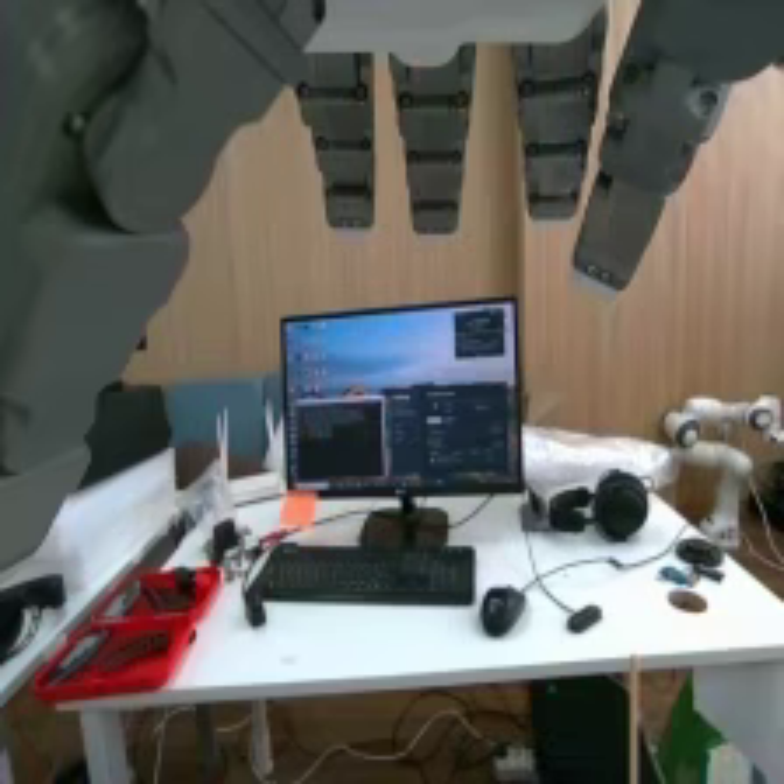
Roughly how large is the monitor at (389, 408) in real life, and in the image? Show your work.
Actual span: about 53.5 cm
Edges: (284, 415), (518, 400)
Span in the image = sqrt((518 - 284)^2 + (415 - 400)^2) = 234 px
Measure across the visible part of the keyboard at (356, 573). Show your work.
Actual span: about 42.8 cm
Edges: (264, 572), (474, 576)
Span in the image = sqrt((474 - 264)^2 + (576 - 572)^2) = 210 px
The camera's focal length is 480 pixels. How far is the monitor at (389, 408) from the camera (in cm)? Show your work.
Depth = focal length * actual span / span in the image = 480 * 53.5 / 234 = 109.7 cm
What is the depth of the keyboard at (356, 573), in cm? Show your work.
Depth = focal length * actual span / span in the image = 480 * 42.8 / 210 = 97.8 cm
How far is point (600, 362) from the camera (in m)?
2.567
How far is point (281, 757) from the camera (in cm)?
167.5
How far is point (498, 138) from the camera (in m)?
2.653
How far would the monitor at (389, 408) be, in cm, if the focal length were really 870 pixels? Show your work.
Depth = focal length * actual span / span in the image = 870 * 53.5 / 234 = 198.9 cm
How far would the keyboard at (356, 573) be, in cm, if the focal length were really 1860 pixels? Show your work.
Depth = focal length * actual span / span in the image = 1860 * 42.8 / 210 = 379.1 cm
